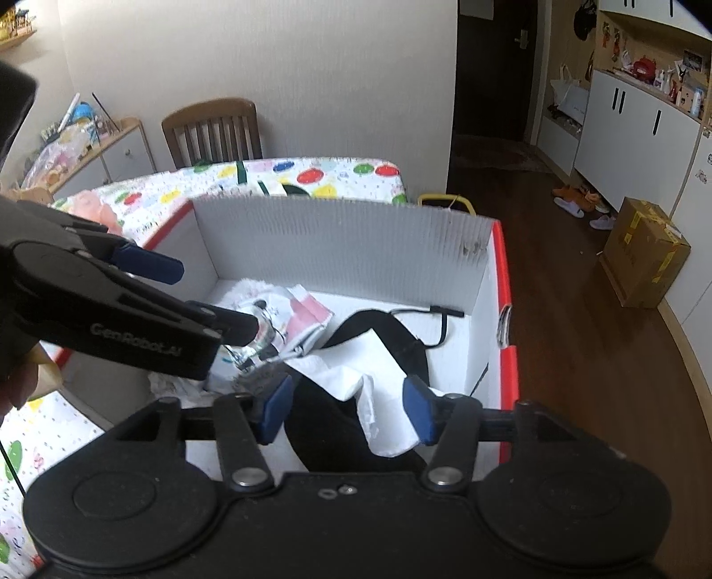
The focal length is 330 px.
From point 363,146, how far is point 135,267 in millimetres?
1144

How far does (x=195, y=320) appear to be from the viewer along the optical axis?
122 millimetres

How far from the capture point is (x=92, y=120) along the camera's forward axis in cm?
79.8

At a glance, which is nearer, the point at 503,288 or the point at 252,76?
the point at 503,288

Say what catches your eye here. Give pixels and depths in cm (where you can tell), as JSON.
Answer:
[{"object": "wooden chair", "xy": [208, 129], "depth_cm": 106.7}, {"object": "white cloth", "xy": [351, 382], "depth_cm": 20.1}, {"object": "panda pack", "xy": [285, 321], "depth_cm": 24.0}, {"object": "cardboard carton", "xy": [645, 254]}]

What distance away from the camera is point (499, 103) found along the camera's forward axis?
2.158 m

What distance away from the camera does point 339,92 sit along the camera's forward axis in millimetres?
998

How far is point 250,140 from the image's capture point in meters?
1.041

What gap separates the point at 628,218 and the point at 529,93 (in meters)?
1.697

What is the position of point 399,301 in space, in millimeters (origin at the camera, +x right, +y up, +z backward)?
(46, 2, -299)

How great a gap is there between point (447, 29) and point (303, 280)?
1085 mm

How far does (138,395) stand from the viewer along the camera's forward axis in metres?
0.229

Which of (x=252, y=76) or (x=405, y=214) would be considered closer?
(x=405, y=214)

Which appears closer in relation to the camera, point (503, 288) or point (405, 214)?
point (503, 288)

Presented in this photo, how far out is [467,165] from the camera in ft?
6.786

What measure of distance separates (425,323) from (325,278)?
0.098 meters

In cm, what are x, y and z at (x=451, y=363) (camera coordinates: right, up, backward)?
(8.3, -4.8, -25.7)

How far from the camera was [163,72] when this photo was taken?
0.881m
